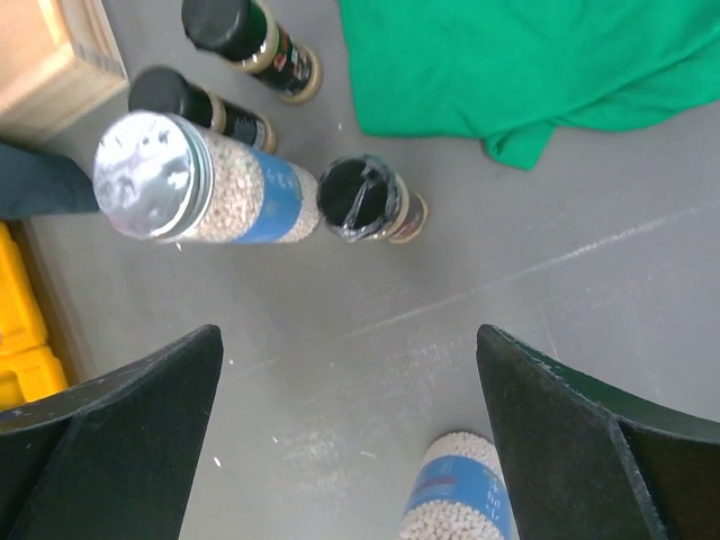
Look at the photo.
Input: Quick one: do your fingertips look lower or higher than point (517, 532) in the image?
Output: Higher.
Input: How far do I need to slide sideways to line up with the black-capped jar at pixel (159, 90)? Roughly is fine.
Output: 11 cm left.
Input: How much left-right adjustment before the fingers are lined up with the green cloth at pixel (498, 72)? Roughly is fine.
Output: 9 cm right.
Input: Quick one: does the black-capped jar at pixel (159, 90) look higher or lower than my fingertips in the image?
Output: Higher.
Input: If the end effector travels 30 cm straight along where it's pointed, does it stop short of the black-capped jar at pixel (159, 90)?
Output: No.
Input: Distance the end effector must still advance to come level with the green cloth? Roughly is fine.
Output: 19 cm.
